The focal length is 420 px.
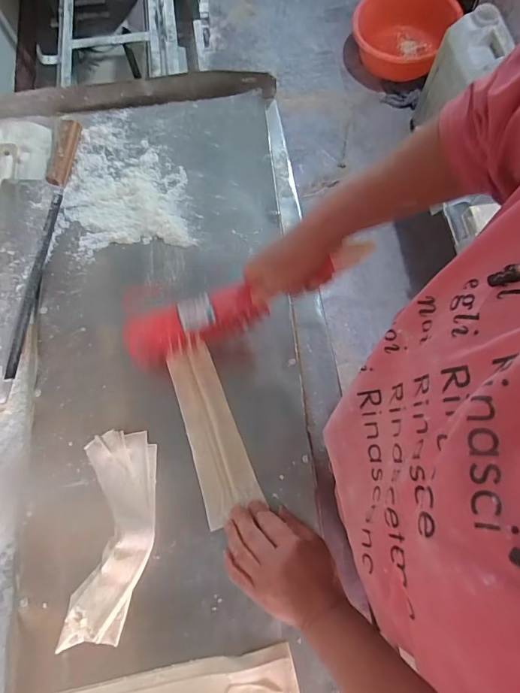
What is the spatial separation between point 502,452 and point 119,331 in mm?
484

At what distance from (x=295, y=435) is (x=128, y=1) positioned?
2.503m

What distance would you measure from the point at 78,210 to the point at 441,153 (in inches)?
20.70

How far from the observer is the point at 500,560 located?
20.1 centimetres

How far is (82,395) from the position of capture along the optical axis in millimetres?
550

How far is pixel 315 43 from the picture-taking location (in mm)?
2237

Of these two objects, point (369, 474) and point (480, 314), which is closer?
point (480, 314)

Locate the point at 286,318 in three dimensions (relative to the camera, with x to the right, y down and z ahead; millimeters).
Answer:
(36, -38, 571)

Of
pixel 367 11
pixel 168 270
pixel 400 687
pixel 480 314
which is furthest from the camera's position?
pixel 367 11

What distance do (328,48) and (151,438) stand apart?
2.433 metres

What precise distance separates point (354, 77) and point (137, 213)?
77.51 inches

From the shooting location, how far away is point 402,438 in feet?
1.036

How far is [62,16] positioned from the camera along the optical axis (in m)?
1.465

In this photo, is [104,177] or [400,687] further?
[104,177]

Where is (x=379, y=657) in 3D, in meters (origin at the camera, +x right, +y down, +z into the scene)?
(0.103, 0.270, 0.368)

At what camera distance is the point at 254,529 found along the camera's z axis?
17.98 inches

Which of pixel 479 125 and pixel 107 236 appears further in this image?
pixel 107 236

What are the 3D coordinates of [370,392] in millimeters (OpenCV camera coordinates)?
(93, 39, 357)

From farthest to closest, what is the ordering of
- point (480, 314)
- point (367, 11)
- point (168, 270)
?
1. point (367, 11)
2. point (168, 270)
3. point (480, 314)

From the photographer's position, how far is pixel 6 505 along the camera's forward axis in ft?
1.748

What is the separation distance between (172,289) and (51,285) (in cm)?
17.7

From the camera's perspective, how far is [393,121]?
1902 millimetres

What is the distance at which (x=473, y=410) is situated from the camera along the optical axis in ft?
0.739
